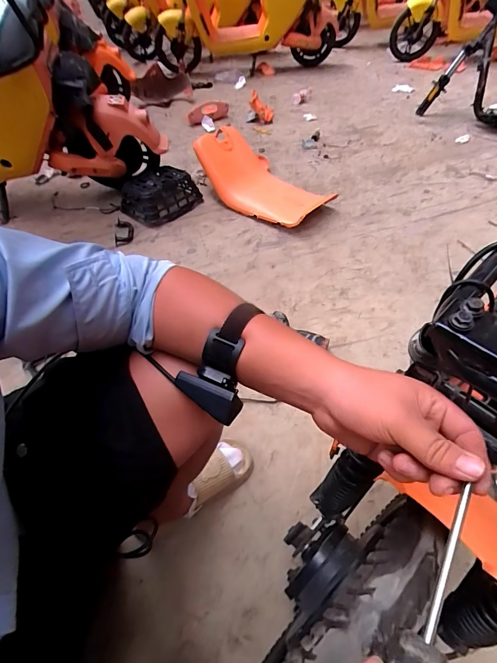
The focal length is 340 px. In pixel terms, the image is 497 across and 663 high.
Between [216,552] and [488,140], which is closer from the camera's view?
[216,552]

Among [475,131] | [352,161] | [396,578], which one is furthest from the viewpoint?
[475,131]

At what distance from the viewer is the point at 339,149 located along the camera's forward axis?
6.678 feet

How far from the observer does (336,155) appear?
6.543 ft

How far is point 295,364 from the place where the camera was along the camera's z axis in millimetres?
307

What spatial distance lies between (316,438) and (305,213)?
96.2 centimetres

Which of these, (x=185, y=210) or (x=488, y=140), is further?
(x=488, y=140)

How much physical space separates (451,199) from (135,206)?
60.04 inches

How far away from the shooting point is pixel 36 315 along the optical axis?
275mm

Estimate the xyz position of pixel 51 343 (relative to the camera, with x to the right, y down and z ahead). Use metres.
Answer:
(-0.179, 0.011, 0.306)

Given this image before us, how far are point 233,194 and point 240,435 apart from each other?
4.004 feet

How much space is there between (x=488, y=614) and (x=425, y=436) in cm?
27.3

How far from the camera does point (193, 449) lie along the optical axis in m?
0.419

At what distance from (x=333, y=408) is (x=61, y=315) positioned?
0.248 m

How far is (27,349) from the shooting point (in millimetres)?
289

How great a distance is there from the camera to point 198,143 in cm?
161.0

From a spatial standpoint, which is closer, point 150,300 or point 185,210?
point 150,300

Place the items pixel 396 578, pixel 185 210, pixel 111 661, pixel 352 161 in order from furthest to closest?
pixel 352 161 → pixel 185 210 → pixel 111 661 → pixel 396 578

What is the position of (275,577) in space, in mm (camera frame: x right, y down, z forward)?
(54, 493, 673)

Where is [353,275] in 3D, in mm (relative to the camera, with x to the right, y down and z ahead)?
(399, -213, 1278)

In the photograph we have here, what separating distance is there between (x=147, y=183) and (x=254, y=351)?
1403 mm

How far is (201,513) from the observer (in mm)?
747

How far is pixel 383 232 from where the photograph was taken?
146.6cm
